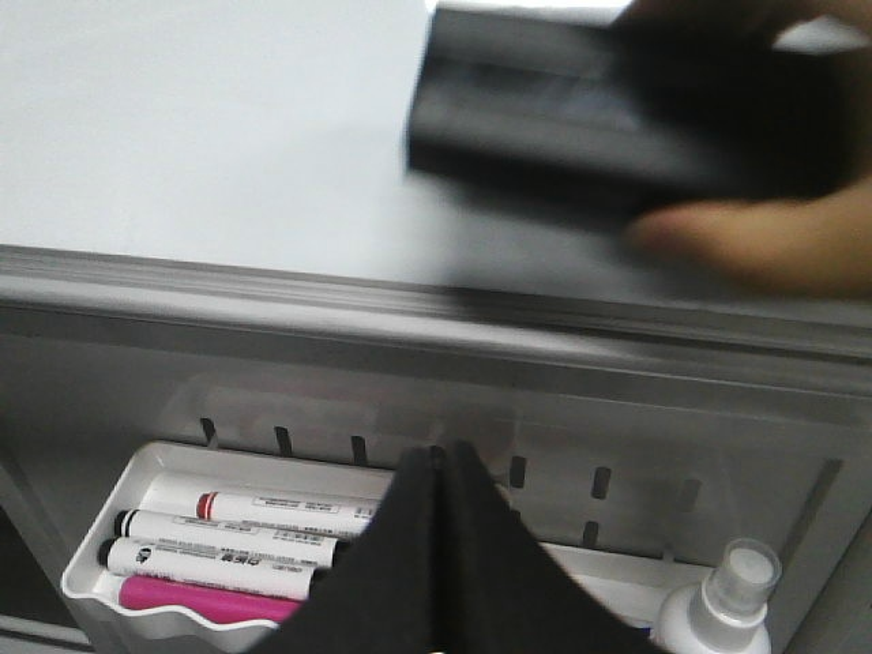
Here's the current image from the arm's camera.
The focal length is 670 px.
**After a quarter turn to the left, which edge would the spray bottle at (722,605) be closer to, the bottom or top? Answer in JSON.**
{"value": "top"}

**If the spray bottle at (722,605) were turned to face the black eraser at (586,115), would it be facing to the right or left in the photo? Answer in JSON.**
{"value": "left"}

